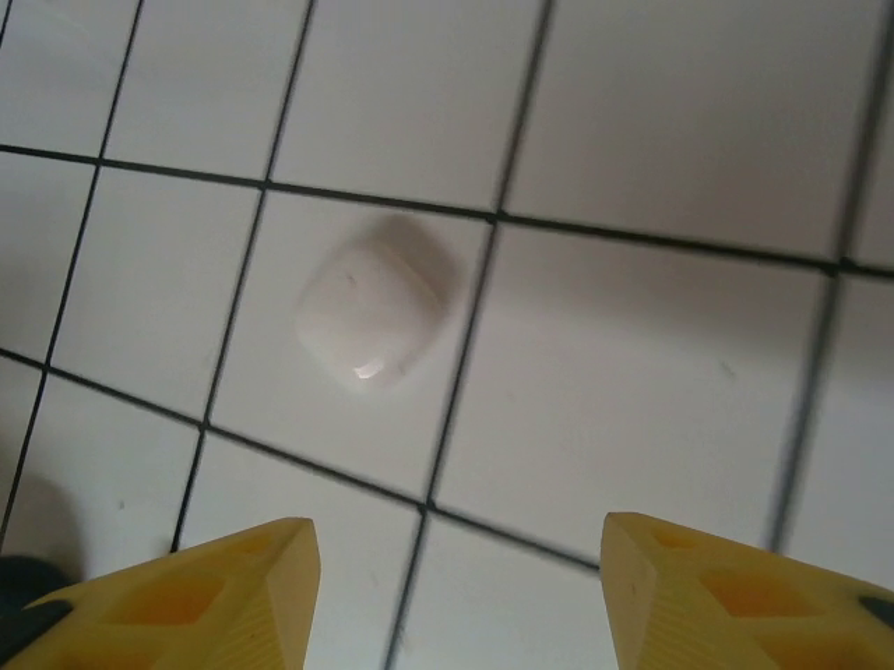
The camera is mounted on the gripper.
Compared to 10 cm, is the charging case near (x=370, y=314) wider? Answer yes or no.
no
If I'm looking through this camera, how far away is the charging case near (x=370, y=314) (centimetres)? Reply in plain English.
The charging case near (x=370, y=314) sits about 18.5 cm away.
